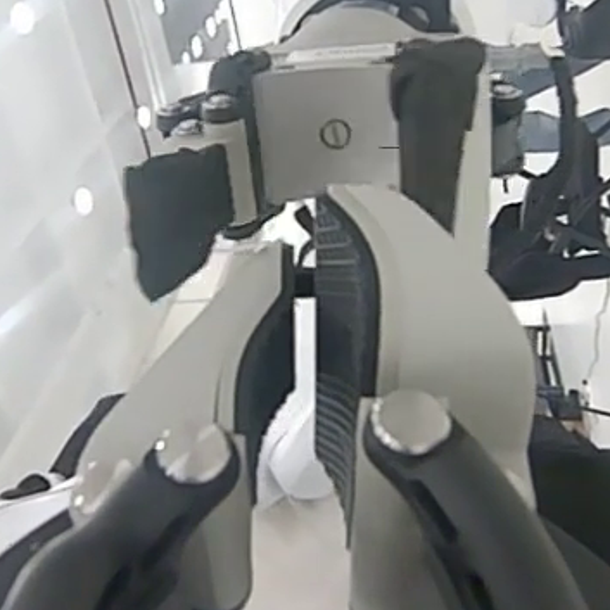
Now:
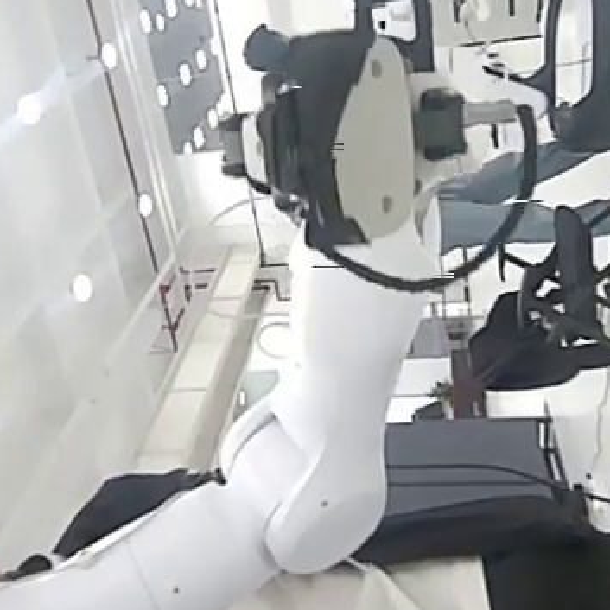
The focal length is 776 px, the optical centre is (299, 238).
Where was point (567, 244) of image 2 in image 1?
[572, 154]
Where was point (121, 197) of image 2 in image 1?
[120, 110]
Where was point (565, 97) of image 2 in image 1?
[576, 0]
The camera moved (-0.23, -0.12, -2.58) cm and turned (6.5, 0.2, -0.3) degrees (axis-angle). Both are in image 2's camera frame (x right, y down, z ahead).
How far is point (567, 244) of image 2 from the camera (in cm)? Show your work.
In image 1: (572, 154)
Lens distortion: small
With the camera's turn undone = (572, 154) rotated by (-6.5, -0.2, 0.3) degrees = (568, 244)
Parallax in x = 568 - 567 = 1 px, too small to triangulate
Estimated depth: about 279.4 cm
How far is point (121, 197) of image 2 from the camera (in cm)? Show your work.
In image 1: (120, 110)
Lens distortion: small
With the camera's turn undone = (120, 110) rotated by (-6.5, -0.2, 0.3) degrees = (120, 198)
Parallax in x = 120 - 121 = -1 px, too small to triangulate
Estimated depth: about 691.5 cm
